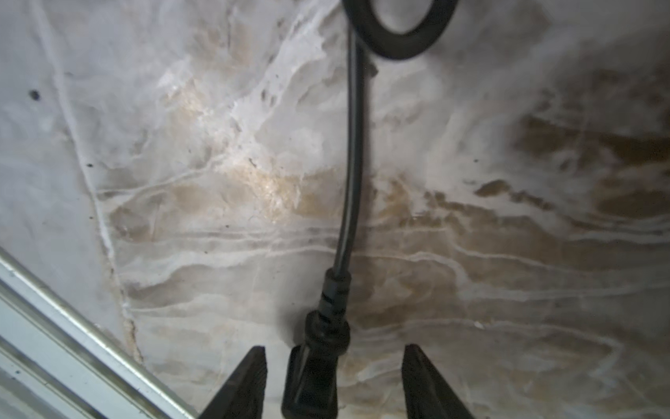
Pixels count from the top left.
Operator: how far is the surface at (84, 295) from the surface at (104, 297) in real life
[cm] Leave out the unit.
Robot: 0.9
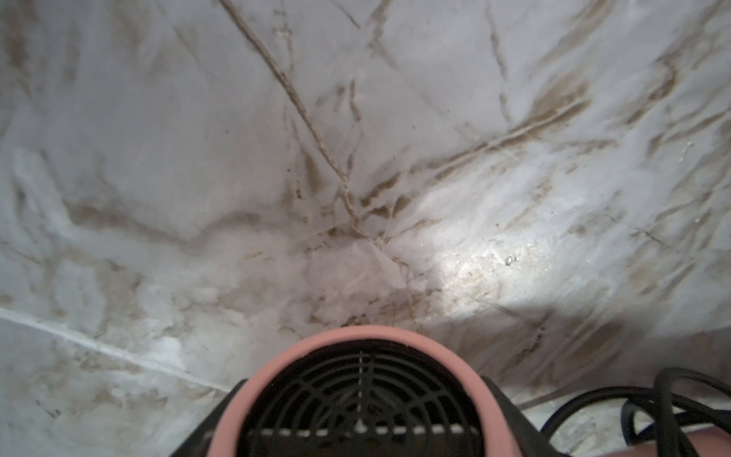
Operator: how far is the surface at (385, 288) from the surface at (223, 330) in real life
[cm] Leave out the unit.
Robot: 7.3
